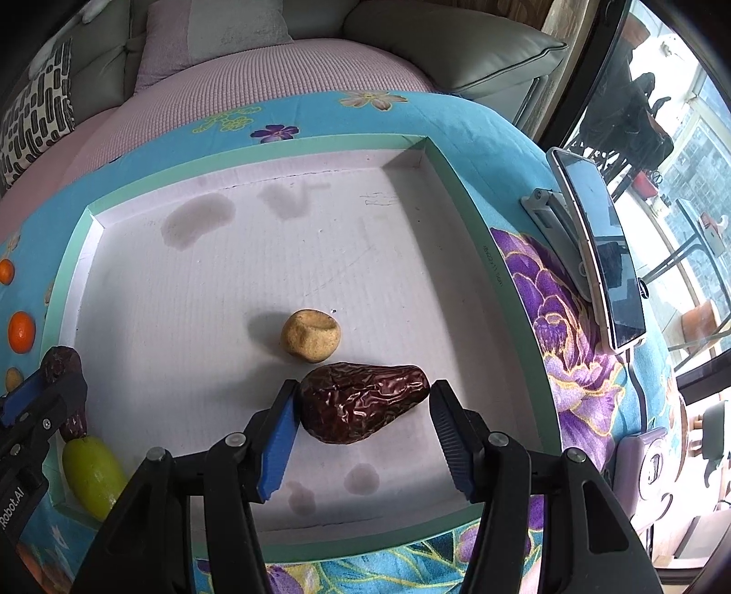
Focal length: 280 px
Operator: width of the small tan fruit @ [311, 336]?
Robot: around 1.0 inches
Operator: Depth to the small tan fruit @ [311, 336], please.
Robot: around 4.6 inches
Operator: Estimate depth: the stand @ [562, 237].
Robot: around 7.4 inches
